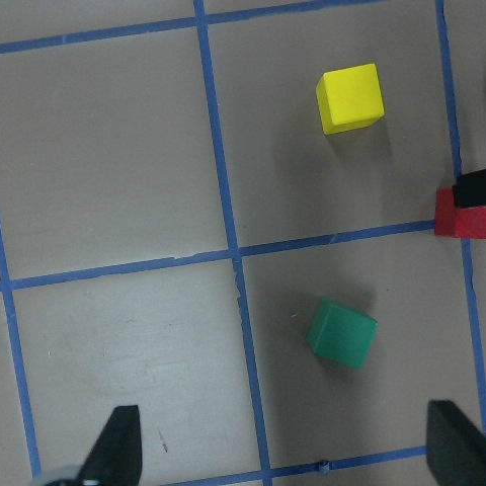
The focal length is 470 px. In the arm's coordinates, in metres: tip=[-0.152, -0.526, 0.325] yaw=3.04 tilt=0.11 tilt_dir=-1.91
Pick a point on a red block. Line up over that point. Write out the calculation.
Red block: at (485, 222)
Spot straight below the gripper: (250, 298)
Error right in the picture ~ 0.221 m
Error up in the picture ~ 0.073 m
Picture right, in the arm's axes = (cos(yaw), sin(yaw)) = (cos(3.04), sin(3.04)) = (-0.995, 0.101)
Picture up, in the arm's axes = (-sin(yaw), cos(yaw)) = (-0.101, -0.995)
Move = error right * picture right + error up * picture up = 0.221 * (-0.995, 0.101) + 0.073 * (-0.101, -0.995) = (-0.227, -0.050) m
New position = tip + move = (-0.152, -0.526) + (-0.227, -0.050) = (-0.379, -0.576) m
Length of the move = sqrt((-0.227)**2 + (-0.050)**2) = 0.232 m
Lined up before the move (within 0.02 m)? 0.232 >= 0.02, so no
